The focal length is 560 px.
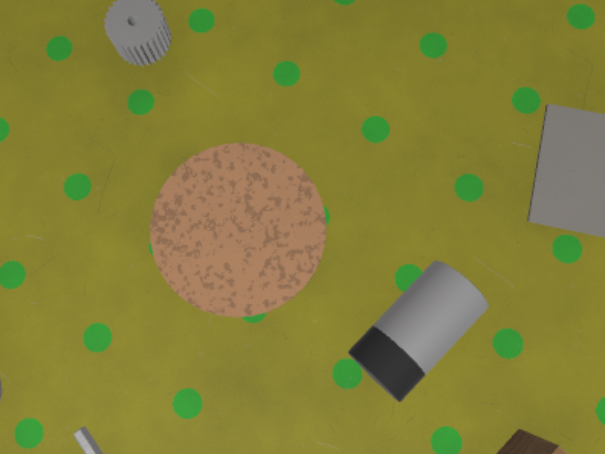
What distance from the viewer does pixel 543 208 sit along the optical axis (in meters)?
0.29

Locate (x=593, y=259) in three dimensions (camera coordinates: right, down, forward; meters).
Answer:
(0.147, 0.017, 0.291)

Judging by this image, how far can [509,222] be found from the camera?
0.965 ft

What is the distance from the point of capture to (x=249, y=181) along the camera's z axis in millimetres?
293

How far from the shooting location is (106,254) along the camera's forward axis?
28.9cm

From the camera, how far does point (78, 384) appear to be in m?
0.28

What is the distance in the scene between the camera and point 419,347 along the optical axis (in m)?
0.25

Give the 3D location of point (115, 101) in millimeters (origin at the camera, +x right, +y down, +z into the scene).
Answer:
(-103, -69, 305)

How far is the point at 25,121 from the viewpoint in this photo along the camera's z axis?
30.2cm

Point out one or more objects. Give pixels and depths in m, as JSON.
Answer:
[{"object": "gear", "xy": [138, 29], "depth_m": 0.292}, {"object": "coaster", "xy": [237, 230], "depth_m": 0.288}, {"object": "battery", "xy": [419, 329], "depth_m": 0.251}, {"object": "tile", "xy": [601, 175], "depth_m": 0.297}]

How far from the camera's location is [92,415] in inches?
10.75
